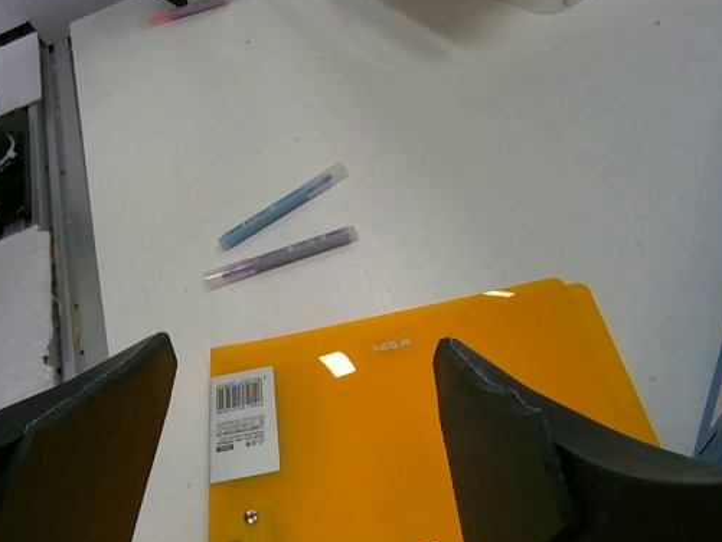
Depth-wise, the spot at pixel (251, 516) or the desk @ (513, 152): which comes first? The spot at pixel (251, 516).
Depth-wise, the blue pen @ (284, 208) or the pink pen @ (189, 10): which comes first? The blue pen.
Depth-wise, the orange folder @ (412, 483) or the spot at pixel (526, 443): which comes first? The spot at pixel (526, 443).
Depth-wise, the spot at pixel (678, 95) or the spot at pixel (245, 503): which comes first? The spot at pixel (245, 503).
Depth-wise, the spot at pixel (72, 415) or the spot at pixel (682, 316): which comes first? The spot at pixel (72, 415).
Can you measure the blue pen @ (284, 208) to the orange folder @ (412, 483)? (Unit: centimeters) Approx. 24.4 cm.
